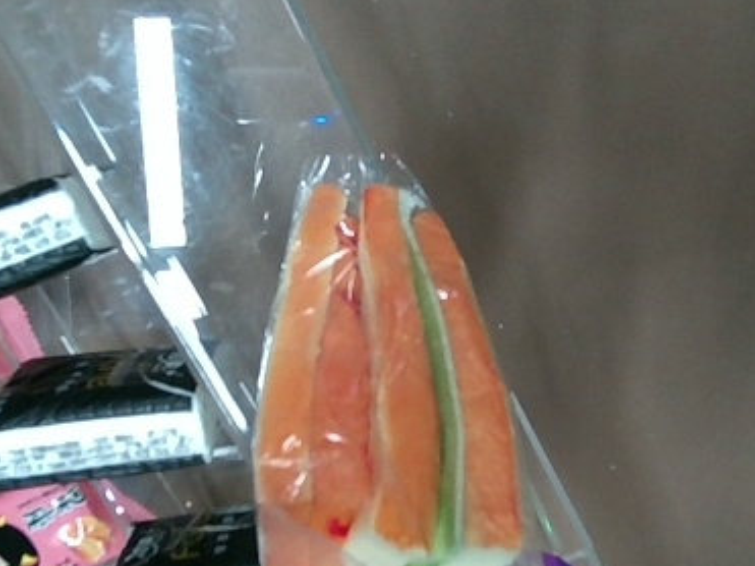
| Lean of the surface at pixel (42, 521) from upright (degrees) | 85 |
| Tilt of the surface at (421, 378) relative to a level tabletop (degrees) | 64 |
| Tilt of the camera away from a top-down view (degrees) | 14 |
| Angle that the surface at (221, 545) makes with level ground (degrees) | 84 |
